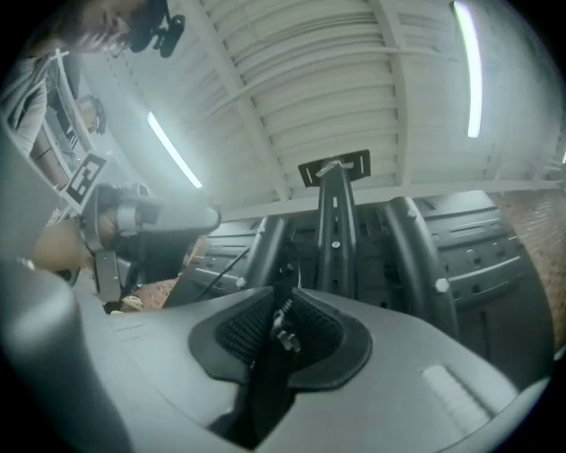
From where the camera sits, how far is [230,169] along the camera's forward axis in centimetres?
177.0

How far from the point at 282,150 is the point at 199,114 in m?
1.171

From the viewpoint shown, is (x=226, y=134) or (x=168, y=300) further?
(x=226, y=134)

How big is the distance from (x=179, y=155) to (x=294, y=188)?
1.517 metres

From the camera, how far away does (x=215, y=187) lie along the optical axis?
2076 millimetres

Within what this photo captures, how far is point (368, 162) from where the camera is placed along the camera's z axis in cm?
39.6

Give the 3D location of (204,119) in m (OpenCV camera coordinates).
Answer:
(-0.990, -1.331, 1.279)

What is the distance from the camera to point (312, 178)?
508 mm

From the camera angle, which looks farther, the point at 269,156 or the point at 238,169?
the point at 238,169

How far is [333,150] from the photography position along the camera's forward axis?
130.9cm

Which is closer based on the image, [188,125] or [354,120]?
[354,120]

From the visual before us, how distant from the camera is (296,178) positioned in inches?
66.25

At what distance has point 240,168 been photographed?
1.734 meters

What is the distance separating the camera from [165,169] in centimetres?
199.4

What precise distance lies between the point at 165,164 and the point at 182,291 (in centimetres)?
273.6

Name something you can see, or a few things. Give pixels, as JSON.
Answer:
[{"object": "stand column", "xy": [335, 230]}, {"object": "cable", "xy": [282, 330]}]

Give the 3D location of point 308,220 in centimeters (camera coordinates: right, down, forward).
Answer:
(7.8, -2.0, 41.6)

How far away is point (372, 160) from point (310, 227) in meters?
1.472
